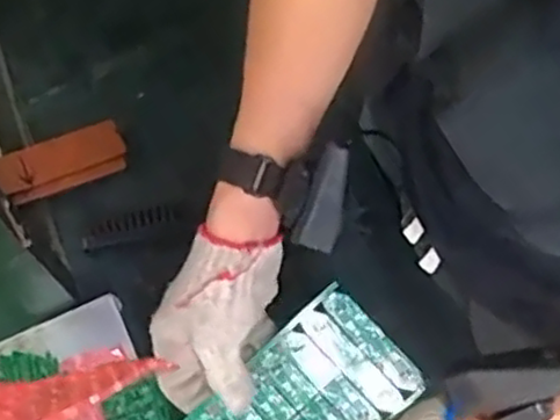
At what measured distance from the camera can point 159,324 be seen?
54.6 centimetres

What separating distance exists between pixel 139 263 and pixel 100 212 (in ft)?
0.20

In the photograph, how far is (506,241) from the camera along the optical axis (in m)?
0.60

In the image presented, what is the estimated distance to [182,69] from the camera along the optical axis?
31.36 inches

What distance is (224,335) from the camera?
19.93 inches

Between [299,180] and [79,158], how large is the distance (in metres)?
0.31

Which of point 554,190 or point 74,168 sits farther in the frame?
point 74,168

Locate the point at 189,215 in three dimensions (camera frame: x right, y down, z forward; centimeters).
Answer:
(-8.5, 0.5, 73.1)

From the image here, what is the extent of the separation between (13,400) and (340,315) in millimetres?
264

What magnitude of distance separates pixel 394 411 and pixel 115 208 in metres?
0.33

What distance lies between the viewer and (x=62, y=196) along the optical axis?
0.73 metres

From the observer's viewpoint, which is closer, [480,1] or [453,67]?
[480,1]

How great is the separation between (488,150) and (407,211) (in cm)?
25.5

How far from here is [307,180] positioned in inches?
19.84

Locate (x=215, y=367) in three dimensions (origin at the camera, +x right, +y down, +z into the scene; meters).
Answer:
(-0.043, 0.104, 0.511)

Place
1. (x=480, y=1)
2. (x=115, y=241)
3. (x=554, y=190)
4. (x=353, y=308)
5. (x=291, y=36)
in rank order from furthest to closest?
1. (x=115, y=241)
2. (x=353, y=308)
3. (x=291, y=36)
4. (x=554, y=190)
5. (x=480, y=1)

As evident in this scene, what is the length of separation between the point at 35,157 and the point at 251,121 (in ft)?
0.99

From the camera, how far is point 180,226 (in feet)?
2.39

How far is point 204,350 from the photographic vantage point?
0.51m

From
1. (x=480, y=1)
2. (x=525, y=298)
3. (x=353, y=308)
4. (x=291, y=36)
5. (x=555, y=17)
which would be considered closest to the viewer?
(x=555, y=17)

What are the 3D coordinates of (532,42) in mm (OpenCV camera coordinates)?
(116, -76, 365)

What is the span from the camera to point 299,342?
0.55 meters

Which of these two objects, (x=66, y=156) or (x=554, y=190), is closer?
(x=554, y=190)
